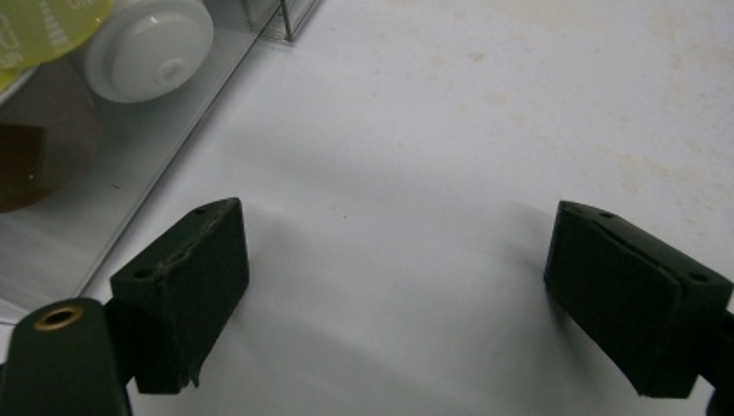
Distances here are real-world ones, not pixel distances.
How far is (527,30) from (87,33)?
146 mm

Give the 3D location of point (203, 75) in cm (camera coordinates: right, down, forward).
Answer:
(-5.8, -4.7, 13.3)

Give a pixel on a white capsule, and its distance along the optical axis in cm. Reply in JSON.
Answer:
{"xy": [149, 47], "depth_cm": 9.8}

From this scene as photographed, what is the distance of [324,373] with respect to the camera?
92 mm

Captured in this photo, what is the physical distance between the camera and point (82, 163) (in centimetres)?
10.0

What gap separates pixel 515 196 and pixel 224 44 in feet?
0.382

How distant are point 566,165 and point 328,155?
0.077 m

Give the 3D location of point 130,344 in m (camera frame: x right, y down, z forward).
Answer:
(-0.039, 0.022, 0.061)

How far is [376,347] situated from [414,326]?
1.1 cm

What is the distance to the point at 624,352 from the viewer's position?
0.069 m

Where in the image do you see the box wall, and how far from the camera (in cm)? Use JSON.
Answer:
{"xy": [170, 151], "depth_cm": 12.0}

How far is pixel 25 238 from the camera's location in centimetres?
10.5

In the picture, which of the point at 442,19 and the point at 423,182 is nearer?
the point at 423,182

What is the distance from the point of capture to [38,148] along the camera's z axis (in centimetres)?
8.8

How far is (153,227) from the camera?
0.108 m

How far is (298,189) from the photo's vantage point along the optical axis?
0.375 ft

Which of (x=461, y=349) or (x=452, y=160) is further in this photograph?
(x=452, y=160)

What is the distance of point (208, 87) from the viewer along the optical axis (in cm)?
13.1

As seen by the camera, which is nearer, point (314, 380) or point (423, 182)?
point (314, 380)
